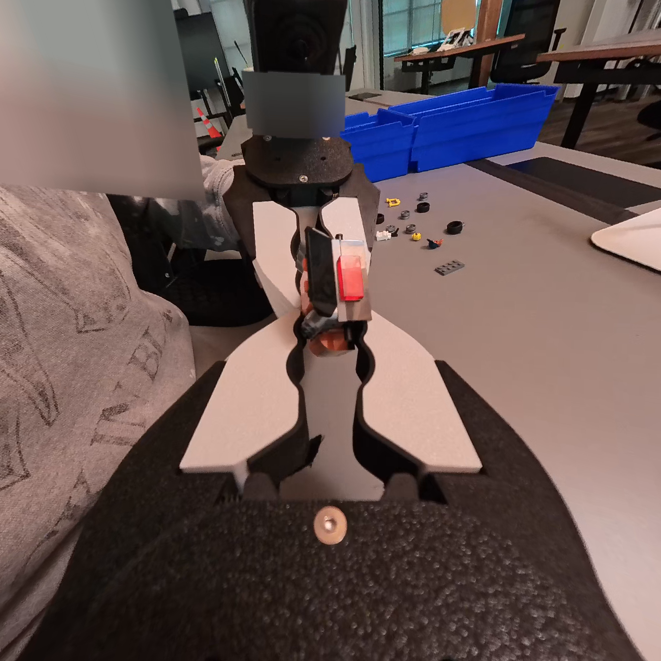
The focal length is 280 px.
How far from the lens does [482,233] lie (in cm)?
39.5

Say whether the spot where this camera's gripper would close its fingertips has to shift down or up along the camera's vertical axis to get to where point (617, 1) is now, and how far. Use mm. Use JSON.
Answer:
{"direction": "up", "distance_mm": 3711}

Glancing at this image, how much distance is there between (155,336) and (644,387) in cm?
38.4

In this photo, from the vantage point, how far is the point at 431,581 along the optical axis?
4.3 centimetres

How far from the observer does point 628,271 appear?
0.29 meters

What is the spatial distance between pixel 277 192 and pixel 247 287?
0.621ft

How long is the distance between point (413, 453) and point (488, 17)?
511.3 centimetres

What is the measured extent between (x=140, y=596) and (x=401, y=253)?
1.308 ft

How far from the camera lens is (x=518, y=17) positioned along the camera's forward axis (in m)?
2.94

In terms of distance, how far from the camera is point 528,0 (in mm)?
2847

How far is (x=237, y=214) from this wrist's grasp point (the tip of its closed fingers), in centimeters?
8.9

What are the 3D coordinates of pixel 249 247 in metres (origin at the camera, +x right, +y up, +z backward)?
(-0.048, 0.049, -0.163)

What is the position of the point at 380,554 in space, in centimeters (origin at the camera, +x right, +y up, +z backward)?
(0.8, -3.7, -4.6)

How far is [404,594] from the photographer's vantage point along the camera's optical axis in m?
0.04

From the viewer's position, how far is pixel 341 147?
19.1 centimetres

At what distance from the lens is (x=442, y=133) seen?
1.835 ft

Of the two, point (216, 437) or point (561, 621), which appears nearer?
point (561, 621)

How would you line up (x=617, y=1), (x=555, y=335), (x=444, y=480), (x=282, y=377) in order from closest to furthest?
(x=444, y=480) < (x=282, y=377) < (x=555, y=335) < (x=617, y=1)

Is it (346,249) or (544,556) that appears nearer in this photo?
(544,556)

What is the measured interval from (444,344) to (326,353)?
0.571 feet

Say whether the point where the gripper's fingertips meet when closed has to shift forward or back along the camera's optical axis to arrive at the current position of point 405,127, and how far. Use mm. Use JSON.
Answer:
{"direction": "forward", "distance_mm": 398}

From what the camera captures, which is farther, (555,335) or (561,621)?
(555,335)

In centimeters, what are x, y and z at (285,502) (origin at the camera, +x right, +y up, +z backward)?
(-0.9, -3.3, -5.3)

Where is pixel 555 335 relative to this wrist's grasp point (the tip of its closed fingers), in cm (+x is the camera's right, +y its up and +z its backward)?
(20.3, -1.3, -10.6)

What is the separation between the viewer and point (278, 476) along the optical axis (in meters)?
0.07

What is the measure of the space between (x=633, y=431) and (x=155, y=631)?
0.891ft

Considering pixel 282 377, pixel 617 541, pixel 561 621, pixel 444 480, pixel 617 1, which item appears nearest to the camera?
pixel 561 621
